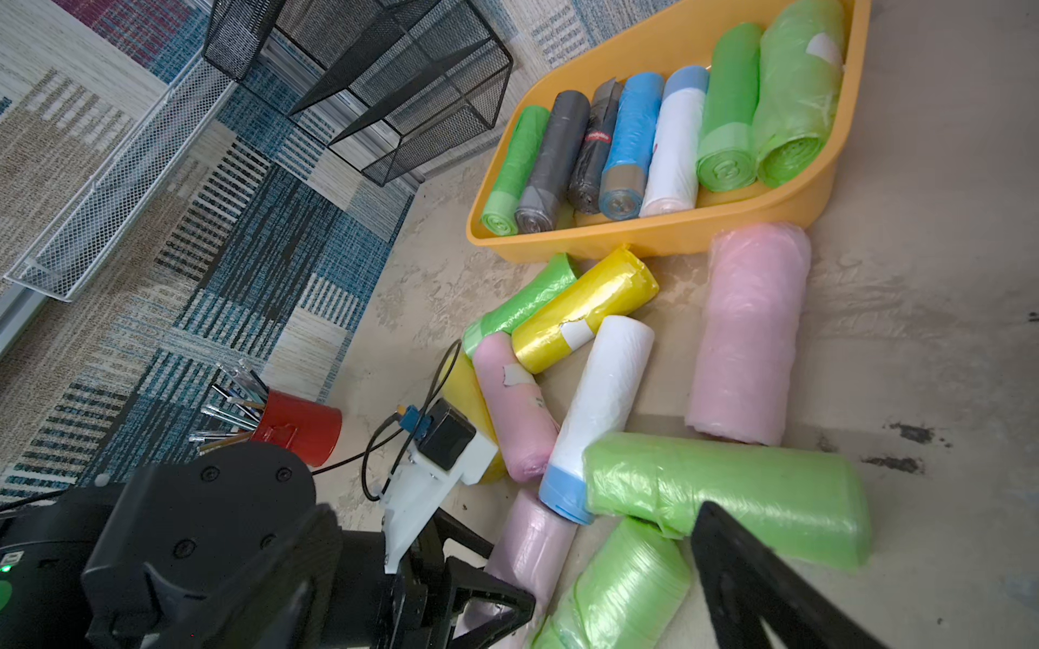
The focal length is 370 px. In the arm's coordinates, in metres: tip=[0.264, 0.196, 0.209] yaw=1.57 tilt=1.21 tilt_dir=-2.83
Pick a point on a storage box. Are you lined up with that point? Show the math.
Storage box: pixel (647, 238)
Spot straight below the gripper: (720, 578)
Gap right in the image ≈ 0.025 m (measured in the arm's xy plane; from this camera angle, the point appears left of the landing spot)
Gap up in the image ≈ 0.210 m
Image right, in the arm's axes = (cos(yaw), sin(yaw)) = (cos(1.57), sin(1.57)) = (0.001, 1.000)
Image up, in the arm's axes = (-sin(yaw), cos(yaw)) = (-1.000, 0.001)
Move = gap right × image right + gap up × image up = 0.025 × (0.001, 1.000) + 0.210 × (-1.000, 0.001) = (-0.210, 0.025) m
Target = tip + move = (0.264, 0.196) + (-0.210, 0.025) = (0.054, 0.221) m
Distance to move = √((-0.210)² + 0.025²) = 0.211 m
Lined up (within 0.02 m)? 0.211 ≥ 0.02, so no
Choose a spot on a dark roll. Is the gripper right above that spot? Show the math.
Dark roll: pixel (596, 138)
Spot straight below the gripper: (720, 578)
Gap right in the image ≈ 0.004 m
Gap up in the image ≈ 0.368 m
Image right, in the arm's axes = (cos(yaw), sin(yaw)) = (cos(1.57), sin(1.57)) = (0.001, 1.000)
Image up, in the arm's axes = (-sin(yaw), cos(yaw)) = (-1.000, 0.001)
Move = gap right × image right + gap up × image up = 0.004 × (0.001, 1.000) + 0.368 × (-1.000, 0.001) = (-0.368, 0.004) m
Target = tip + move = (0.264, 0.196) + (-0.368, 0.004) = (-0.104, 0.200) m
Distance to move = √((-0.368)² + 0.004²) = 0.368 m
Lined up (within 0.02 m)? 0.368 ≥ 0.02, so no
